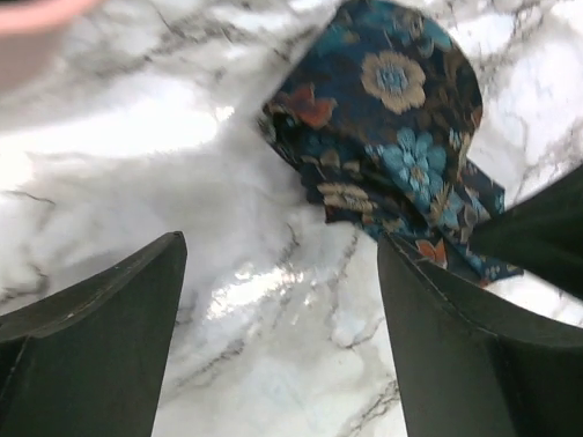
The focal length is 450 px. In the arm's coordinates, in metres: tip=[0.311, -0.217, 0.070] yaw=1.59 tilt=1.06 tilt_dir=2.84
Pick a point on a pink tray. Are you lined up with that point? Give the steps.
Pink tray: pixel (21, 34)
Going straight down, the gripper lands at: (223, 241)
Gap right in the picture ≈ -0.074 m
Gap up in the picture ≈ 0.041 m
Picture right, in the arm's axes = (cos(yaw), sin(yaw)) = (cos(1.59), sin(1.59)) = (-0.019, 1.000)
Picture up, in the arm's axes = (-sin(yaw), cos(yaw)) = (-1.000, -0.019)
Move = gap right · picture right + gap up · picture up = -0.074 · (-0.019, 1.000) + 0.041 · (-1.000, -0.019) = (-0.040, -0.075) m
New position = tip + move = (0.311, -0.217) + (-0.040, -0.075) = (0.271, -0.292) m
Length of the move = √((-0.040)² + (-0.075)²) = 0.085 m
Lined up (within 0.02 m)? 0.085 ≥ 0.02, so no
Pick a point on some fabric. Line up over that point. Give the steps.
Fabric: pixel (376, 115)
Going straight down, the gripper lands at: (223, 241)
Gap right in the picture ≈ 0.037 m
Gap up in the picture ≈ 0.046 m
Picture right, in the arm's axes = (cos(yaw), sin(yaw)) = (cos(1.59), sin(1.59)) = (-0.019, 1.000)
Picture up, in the arm's axes = (-sin(yaw), cos(yaw)) = (-1.000, -0.019)
Move = gap right · picture right + gap up · picture up = 0.037 · (-0.019, 1.000) + 0.046 · (-1.000, -0.019) = (-0.047, 0.036) m
New position = tip + move = (0.311, -0.217) + (-0.047, 0.036) = (0.264, -0.181) m
Length of the move = √((-0.047)² + 0.036²) = 0.059 m
Lined up to begin with (within 0.02 m)? 0.059 ≥ 0.02, so no
